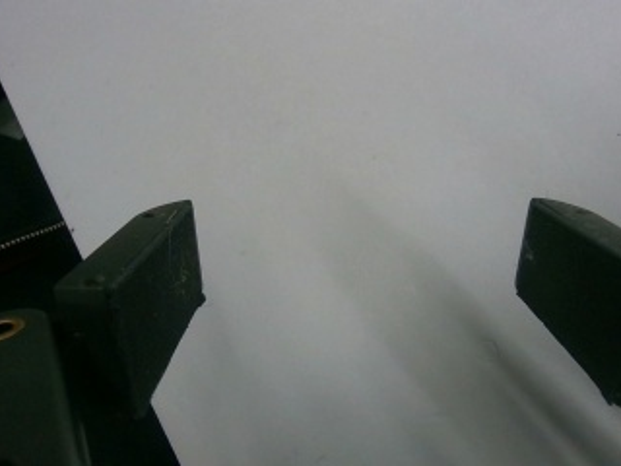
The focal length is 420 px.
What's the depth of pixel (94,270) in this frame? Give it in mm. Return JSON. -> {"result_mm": 73}
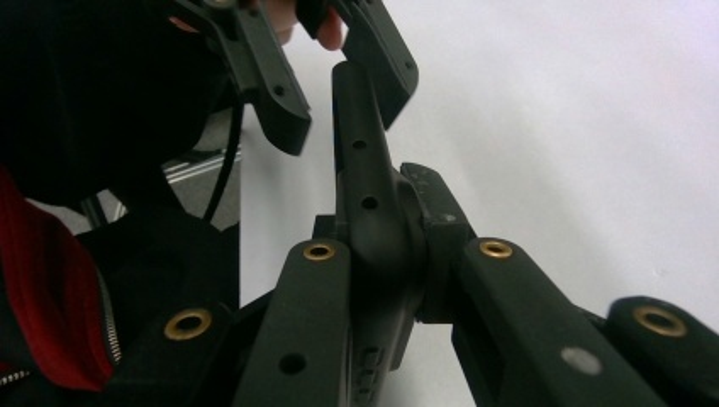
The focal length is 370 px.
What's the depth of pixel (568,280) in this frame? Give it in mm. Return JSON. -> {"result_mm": 206}
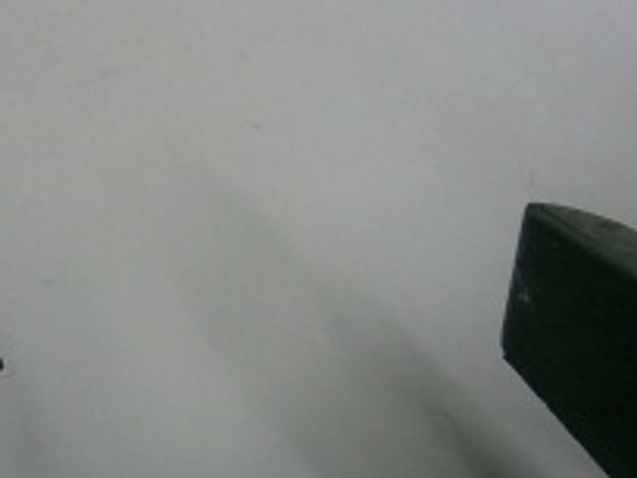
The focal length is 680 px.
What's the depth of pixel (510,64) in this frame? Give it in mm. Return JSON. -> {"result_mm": 169}
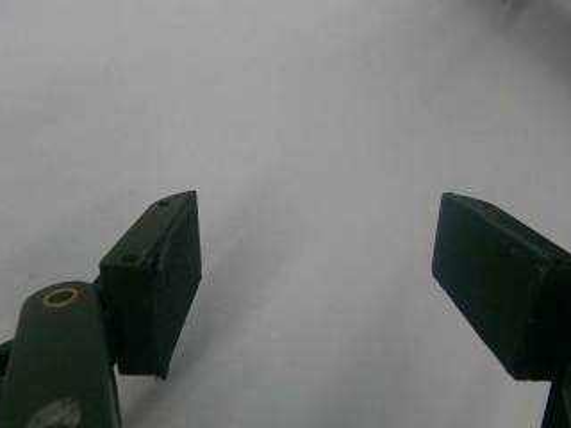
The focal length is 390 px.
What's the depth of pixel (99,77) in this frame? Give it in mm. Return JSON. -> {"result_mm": 162}
